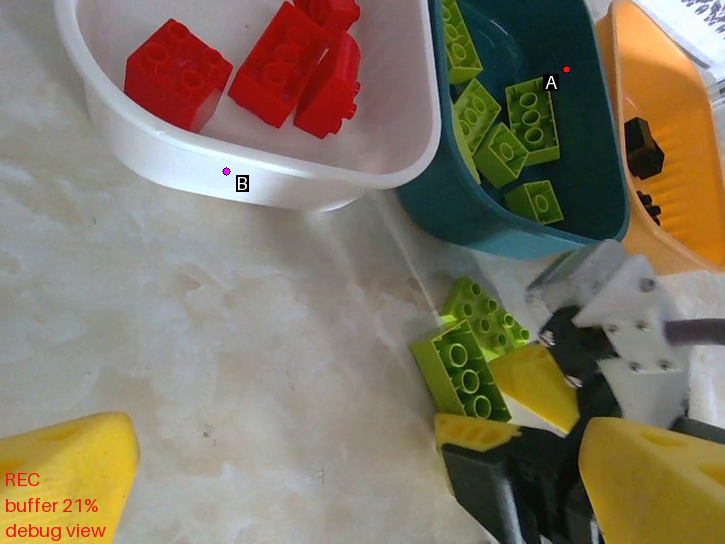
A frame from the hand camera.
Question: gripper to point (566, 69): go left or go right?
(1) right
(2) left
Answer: 1

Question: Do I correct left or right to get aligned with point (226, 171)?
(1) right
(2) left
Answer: 2

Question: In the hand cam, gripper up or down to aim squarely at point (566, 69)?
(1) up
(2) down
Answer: 1

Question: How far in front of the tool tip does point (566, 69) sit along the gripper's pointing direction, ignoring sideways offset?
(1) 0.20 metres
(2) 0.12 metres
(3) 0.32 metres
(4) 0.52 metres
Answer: 3

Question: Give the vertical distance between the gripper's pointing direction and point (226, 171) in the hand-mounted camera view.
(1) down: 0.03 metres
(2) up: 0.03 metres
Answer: 2

